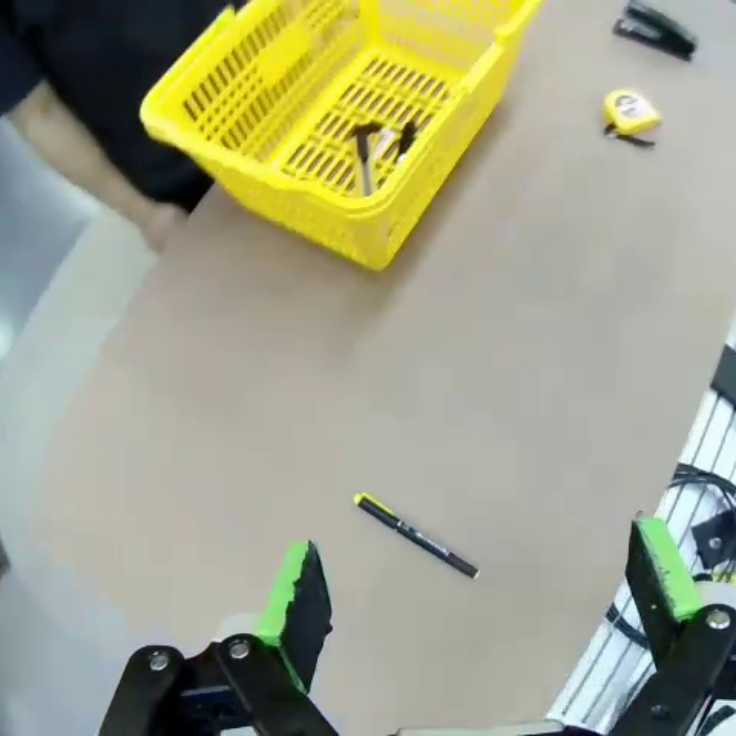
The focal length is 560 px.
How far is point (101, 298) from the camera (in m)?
1.525
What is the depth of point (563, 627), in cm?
47.6
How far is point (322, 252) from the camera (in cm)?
57.2
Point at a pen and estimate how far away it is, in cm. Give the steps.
Location: (414, 535)
Edges: (355, 495), (476, 576)
Span in the image = √((476 - 355)² + (576 - 495)²) = 146 px
Actual span ≈ 13.4 cm
Distance = focal length · actual span / span in the image = 560 · 13.4 / 146 = 51.4 cm
